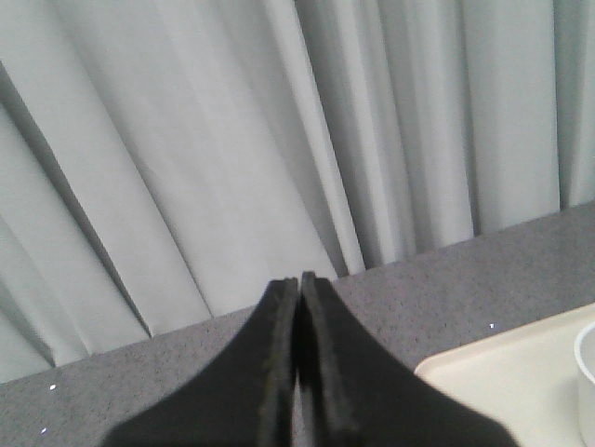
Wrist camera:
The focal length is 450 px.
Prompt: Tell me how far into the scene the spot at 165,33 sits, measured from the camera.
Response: I'd estimate 51.3 cm.

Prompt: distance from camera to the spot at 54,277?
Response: The depth is 59.0 cm.

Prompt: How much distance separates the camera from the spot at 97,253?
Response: The camera is 60.7 cm from the spot at 97,253.

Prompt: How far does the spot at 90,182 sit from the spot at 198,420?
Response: Somewhere around 54.2 cm.

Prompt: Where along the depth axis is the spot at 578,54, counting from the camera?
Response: Roughly 60.8 cm from the viewpoint.

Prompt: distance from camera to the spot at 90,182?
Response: Roughly 54.7 cm.

